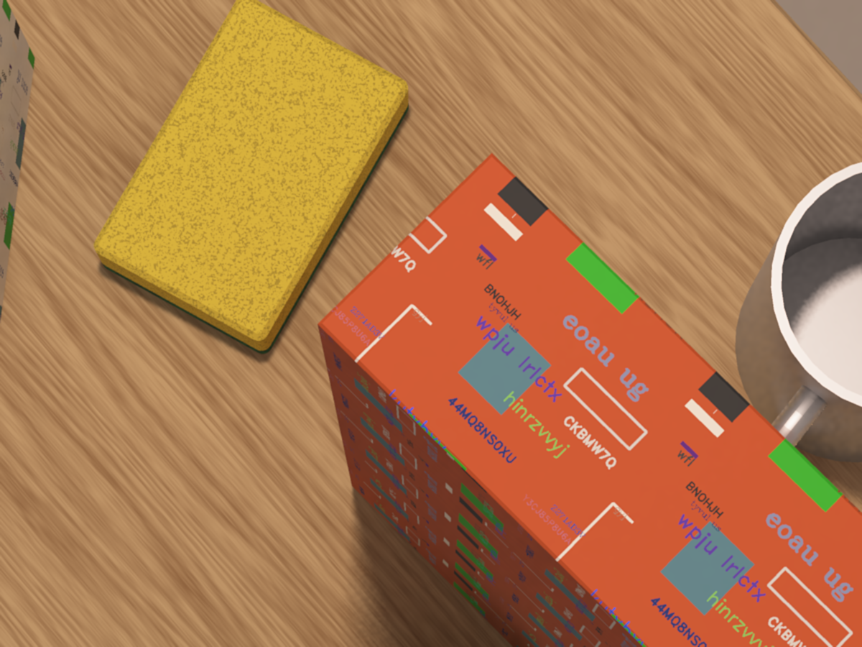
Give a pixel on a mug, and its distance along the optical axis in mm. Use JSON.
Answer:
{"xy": [814, 322], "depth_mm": 1055}

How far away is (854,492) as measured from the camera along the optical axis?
104.9 cm

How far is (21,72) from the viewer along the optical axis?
41.30 inches

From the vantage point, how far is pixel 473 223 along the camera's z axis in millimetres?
739

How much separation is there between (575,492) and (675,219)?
0.35 meters

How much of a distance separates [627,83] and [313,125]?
0.373 ft

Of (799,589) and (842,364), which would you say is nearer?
(799,589)

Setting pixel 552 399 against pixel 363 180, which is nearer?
pixel 552 399

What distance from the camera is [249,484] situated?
1.05 metres

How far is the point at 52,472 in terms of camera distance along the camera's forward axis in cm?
105.0

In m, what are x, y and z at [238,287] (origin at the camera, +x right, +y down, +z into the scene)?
(-0.064, -0.012, 1.030)

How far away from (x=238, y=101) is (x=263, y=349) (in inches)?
3.29

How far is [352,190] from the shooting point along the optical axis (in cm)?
104.3

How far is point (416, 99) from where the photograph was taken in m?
1.07

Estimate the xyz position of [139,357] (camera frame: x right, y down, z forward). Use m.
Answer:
(-0.099, 0.012, 1.057)

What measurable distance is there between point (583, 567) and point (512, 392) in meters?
0.04

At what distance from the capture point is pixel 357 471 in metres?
0.98
